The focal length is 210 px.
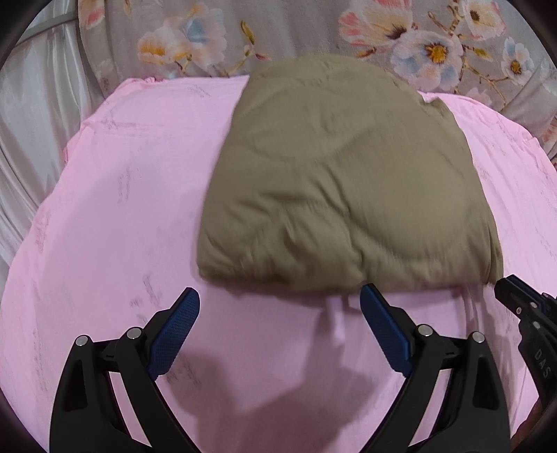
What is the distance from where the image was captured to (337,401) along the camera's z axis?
3.87 inches

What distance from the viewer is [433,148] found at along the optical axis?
0.11 meters

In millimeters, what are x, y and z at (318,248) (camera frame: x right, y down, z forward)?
(21, 11, 108)

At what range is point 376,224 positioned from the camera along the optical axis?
3.90 inches

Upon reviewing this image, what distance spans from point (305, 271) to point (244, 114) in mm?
131

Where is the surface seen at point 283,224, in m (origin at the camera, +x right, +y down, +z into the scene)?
(0.003, -0.001, 0.113)

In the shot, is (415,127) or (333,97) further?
(333,97)

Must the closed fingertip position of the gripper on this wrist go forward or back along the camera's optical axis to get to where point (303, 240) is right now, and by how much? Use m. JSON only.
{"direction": "back", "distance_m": 0.021}

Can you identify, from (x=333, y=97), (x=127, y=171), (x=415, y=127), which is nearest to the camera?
(x=415, y=127)

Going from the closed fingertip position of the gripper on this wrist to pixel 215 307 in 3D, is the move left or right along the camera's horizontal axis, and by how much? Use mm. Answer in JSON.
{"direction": "left", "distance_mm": 46}

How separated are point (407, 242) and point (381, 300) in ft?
0.10

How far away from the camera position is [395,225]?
0.315 ft

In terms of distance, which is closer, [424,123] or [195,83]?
[424,123]

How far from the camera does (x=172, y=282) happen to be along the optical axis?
15.9cm

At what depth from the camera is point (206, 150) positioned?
276 mm

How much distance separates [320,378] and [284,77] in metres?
0.25

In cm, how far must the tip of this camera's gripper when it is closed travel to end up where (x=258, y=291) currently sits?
2.9

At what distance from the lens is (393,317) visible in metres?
0.08

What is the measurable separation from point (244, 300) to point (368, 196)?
4.29 inches

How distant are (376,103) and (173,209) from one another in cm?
21.7

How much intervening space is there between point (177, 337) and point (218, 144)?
26.5 centimetres

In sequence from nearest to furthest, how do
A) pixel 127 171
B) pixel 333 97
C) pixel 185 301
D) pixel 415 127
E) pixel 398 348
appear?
pixel 398 348
pixel 185 301
pixel 415 127
pixel 333 97
pixel 127 171

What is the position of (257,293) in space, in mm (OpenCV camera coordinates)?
(-15, 49, 151)

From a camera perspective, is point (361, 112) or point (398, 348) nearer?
point (398, 348)

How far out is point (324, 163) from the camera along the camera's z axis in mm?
113

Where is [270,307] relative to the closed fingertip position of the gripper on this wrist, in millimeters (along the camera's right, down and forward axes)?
(-5, 22, 14)

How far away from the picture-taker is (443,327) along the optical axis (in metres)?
0.12
